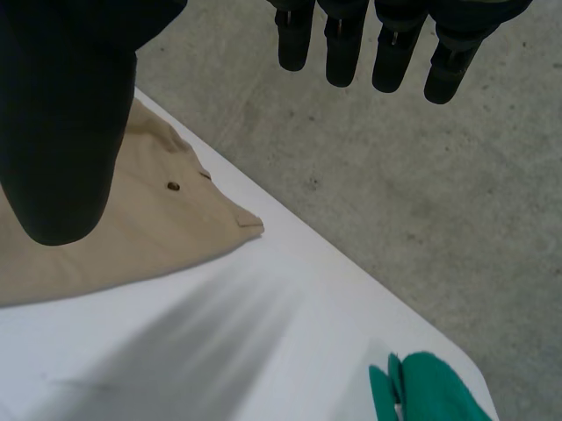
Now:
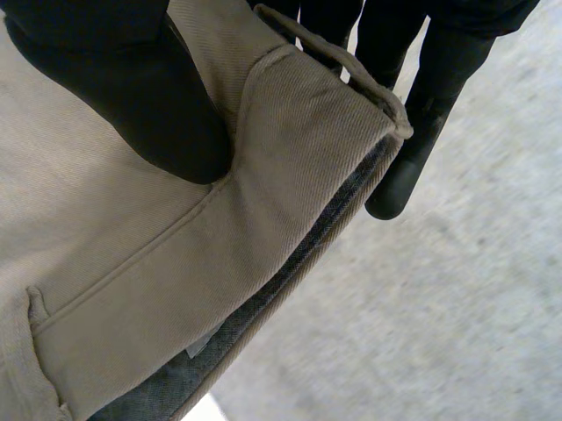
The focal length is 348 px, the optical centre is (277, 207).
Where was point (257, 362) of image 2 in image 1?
[359, 184]
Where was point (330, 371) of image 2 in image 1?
[445, 169]
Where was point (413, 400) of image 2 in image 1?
[547, 172]
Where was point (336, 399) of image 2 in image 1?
[456, 196]
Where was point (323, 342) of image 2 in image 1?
[431, 141]
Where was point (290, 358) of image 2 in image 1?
[395, 169]
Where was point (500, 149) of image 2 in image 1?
out of view
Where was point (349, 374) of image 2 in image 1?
[467, 167]
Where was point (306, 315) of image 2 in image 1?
[405, 117]
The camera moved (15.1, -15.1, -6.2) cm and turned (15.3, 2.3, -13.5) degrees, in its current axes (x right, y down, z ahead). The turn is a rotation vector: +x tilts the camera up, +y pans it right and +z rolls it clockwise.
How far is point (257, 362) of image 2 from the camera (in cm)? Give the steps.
Match in image 1: (359, 184)
Lens distortion: small
Without the rotation = (359, 184) rotated by (-15.3, -2.3, 13.5) degrees = (338, 296)
Parallax in x = 338 − 257 = 81 px
Pixels from centre = 338 − 277 = 61 px
Depth = (focal length × move right − pixels from centre × move ahead) / parallax = (348 × 15.1 − 61 × (-6.2)) / 81 = (5254.8 − (-378.2)) / 81 = 5633 / 81 = 69.5 cm
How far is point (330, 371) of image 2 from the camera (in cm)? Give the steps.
Match in image 1: (445, 169)
Lens distortion: small
Without the rotation = (445, 169) rotated by (-15.3, -2.3, 13.5) degrees = (425, 301)
Parallax in x = 425 − 330 = 95 px
Pixels from centre = 425 − 277 = 148 px
Depth = (focal length × move right − pixels from centre × move ahead) / parallax = (348 × 15.1 − 148 × (-6.2)) / 95 = (5254.8 − (-917.6)) / 95 = 6172.4 / 95 = 65.0 cm
